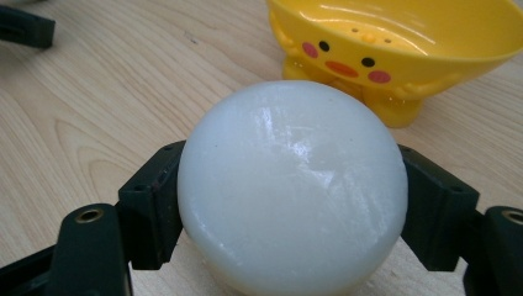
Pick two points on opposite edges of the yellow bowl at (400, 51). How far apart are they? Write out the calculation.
Physical span ≈ 10.6 cm
Opposite edges: (283, 64), (500, 64)
Span in pixels = 500 - 283 = 217 px
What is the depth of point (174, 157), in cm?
8.5
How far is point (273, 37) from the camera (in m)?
0.201
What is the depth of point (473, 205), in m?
0.066
